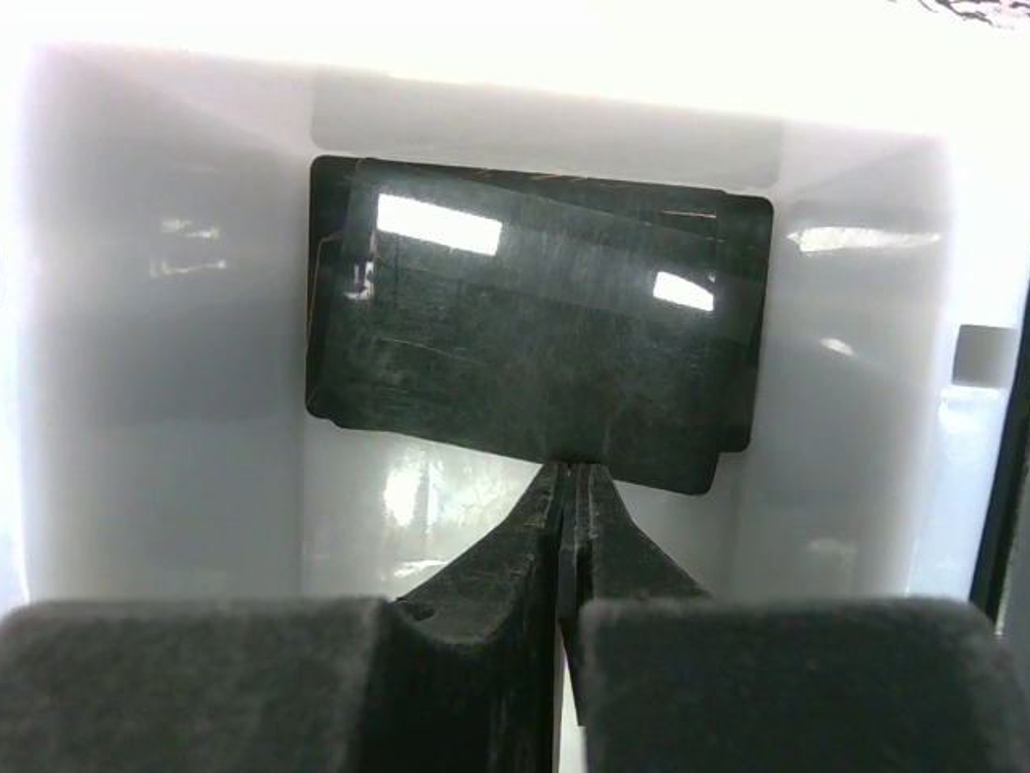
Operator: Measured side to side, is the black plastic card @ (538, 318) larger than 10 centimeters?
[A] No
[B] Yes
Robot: [A]
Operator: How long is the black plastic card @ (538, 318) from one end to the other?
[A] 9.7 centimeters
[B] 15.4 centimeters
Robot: [A]
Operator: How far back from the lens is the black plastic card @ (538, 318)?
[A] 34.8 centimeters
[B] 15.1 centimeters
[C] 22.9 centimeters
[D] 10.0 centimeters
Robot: [B]
